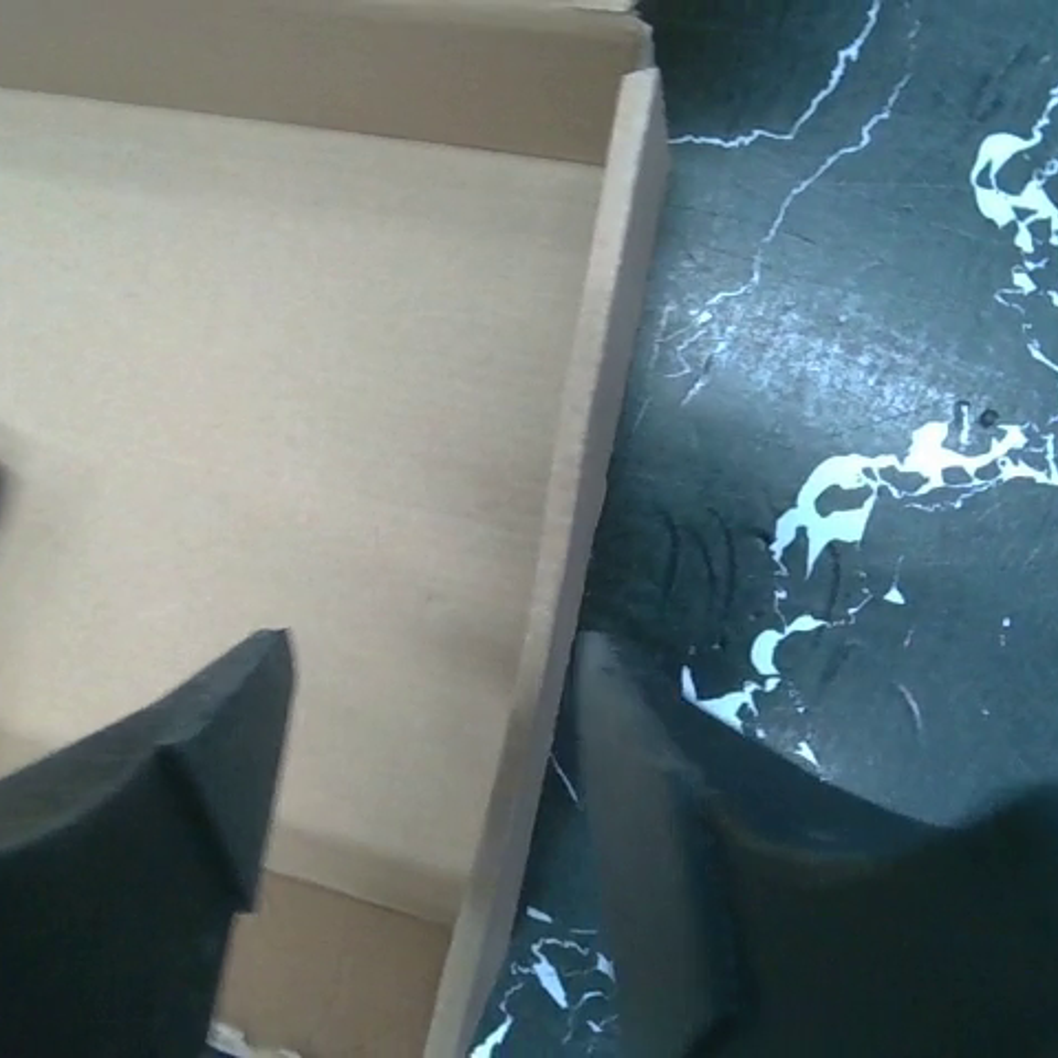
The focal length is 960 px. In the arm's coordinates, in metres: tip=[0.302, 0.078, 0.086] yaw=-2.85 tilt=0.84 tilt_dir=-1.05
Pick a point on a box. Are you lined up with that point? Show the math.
Box: at (208, 247)
Where the gripper would land if it went straight down: (515, 597)
Error right in the image ~ -0.072 m
Error up in the image ~ 0.082 m
Image right, in the arm's axes = (cos(yaw), sin(yaw)) = (cos(-2.85), sin(-2.85)) = (-0.958, -0.287)
Image up, in the arm's axes = (-sin(yaw), cos(yaw)) = (0.287, -0.958)
Move = error right * image right + error up * image up = -0.072 * (-0.958, -0.287) + 0.082 * (0.287, -0.958) = (0.093, -0.058) m
Target = tip + move = (0.302, 0.078) + (0.093, -0.058) = (0.395, 0.020) m
Distance to move = sqrt(0.093**2 + (-0.058)**2) = 0.110 m
Lined up (within 0.02 m)? 0.110 >= 0.02, so no
